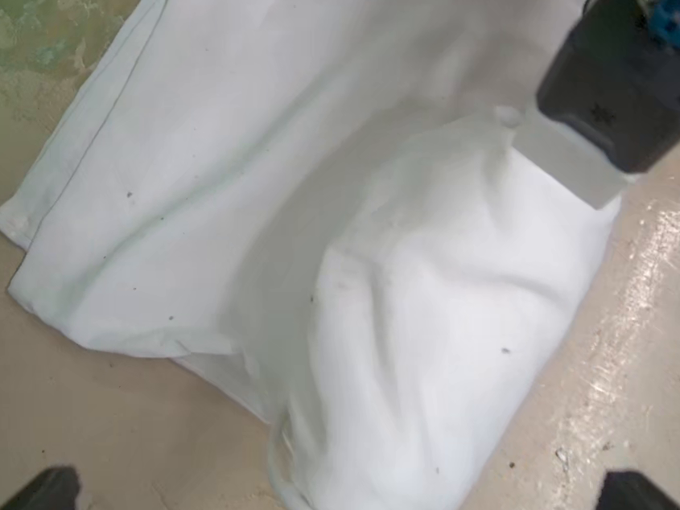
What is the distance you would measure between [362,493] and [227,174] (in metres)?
0.19

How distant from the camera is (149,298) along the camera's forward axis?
0.31 metres

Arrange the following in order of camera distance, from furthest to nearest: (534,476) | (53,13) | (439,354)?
(53,13)
(534,476)
(439,354)

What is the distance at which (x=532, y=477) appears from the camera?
0.29 m

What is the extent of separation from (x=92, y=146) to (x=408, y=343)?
0.789 ft

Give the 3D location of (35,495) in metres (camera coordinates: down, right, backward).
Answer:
(0.035, -0.048, -0.091)

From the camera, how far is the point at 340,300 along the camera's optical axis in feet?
0.63

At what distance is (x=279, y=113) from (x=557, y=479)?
0.794ft

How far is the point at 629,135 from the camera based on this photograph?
11.3 centimetres

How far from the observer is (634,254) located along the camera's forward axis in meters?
0.30

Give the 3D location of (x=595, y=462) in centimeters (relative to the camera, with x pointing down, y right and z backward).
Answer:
(9.9, 13.3, -29.0)

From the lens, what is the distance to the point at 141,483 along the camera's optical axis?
30.5cm

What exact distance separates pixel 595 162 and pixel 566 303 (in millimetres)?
87

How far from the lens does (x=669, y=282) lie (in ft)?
0.98

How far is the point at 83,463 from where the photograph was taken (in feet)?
1.01

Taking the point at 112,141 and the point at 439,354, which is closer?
the point at 439,354

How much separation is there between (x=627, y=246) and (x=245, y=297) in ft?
0.71

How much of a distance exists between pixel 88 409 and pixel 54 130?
156 millimetres

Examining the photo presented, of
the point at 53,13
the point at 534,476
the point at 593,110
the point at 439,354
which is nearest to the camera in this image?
the point at 593,110

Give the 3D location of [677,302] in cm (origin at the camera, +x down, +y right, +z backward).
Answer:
(2.3, 18.5, -29.6)

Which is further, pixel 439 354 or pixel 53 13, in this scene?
pixel 53 13

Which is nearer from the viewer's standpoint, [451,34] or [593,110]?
[593,110]

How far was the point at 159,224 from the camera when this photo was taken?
1.037 feet
